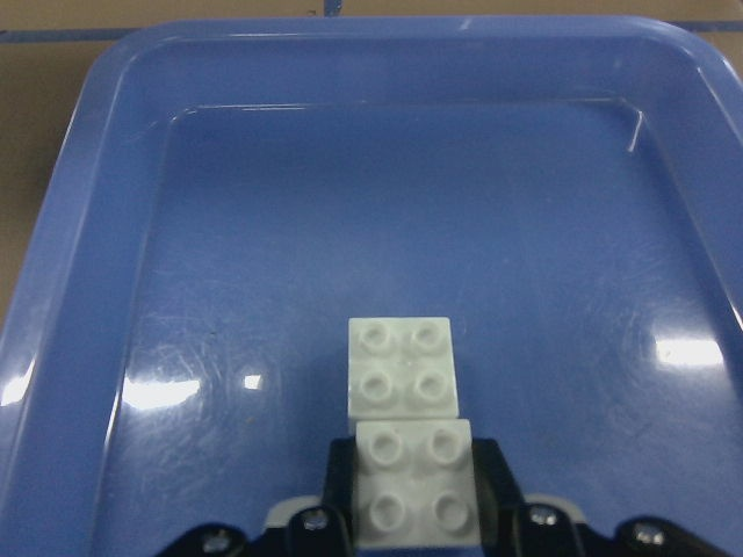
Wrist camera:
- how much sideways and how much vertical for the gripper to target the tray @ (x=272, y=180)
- Aiming the tool tip at the tray without moving forward requires 0.054 meters to the left and 0.091 meters up.
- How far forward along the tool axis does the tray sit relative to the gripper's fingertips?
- The gripper's remaining advance to be level with the tray is 0.075 meters.
